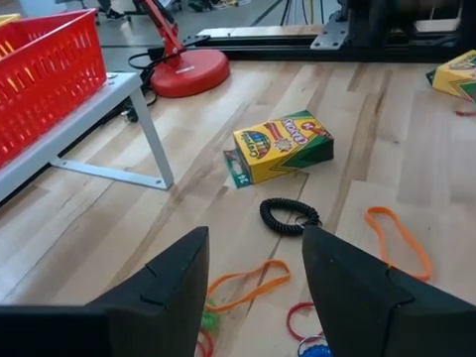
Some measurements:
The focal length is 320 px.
Should the gripper move right or left so that it ends up closer to the yellow-and-green crayon box near <284, 144>? Answer in JSON.
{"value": "right"}
Will a move to the left bring the gripper farther from the black coil? Answer in JSON.
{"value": true}
Please state whether the yellow-and-green crayon box near <284, 144> is down or up from the black coil in the image frame. Answer in JSON.
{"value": "up"}
